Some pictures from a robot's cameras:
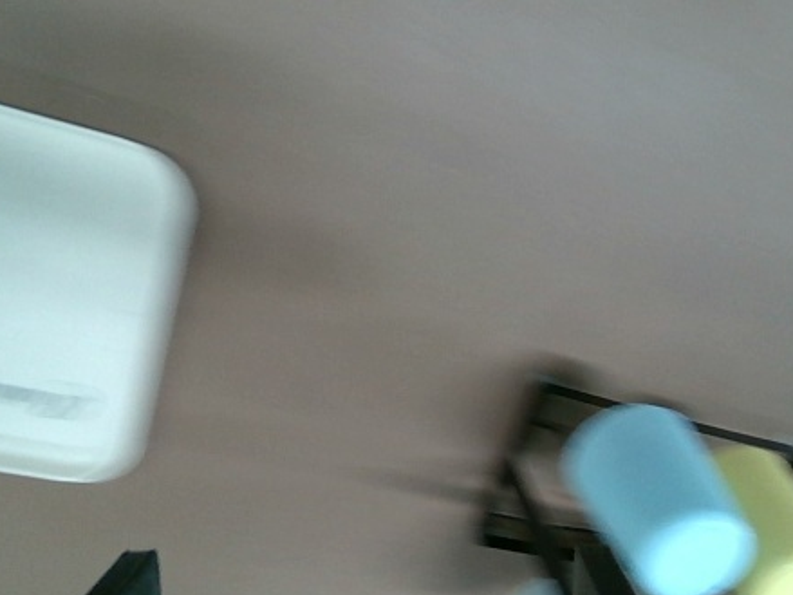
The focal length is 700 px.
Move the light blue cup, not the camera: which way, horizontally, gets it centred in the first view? left
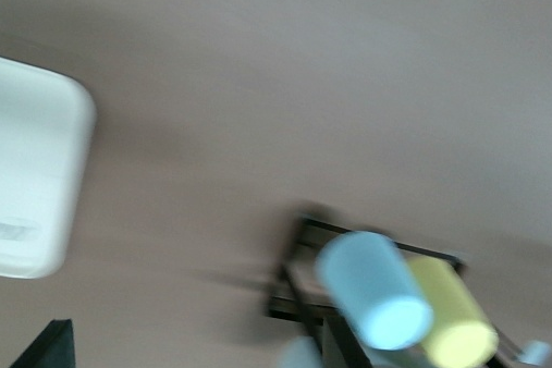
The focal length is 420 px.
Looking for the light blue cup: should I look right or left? right
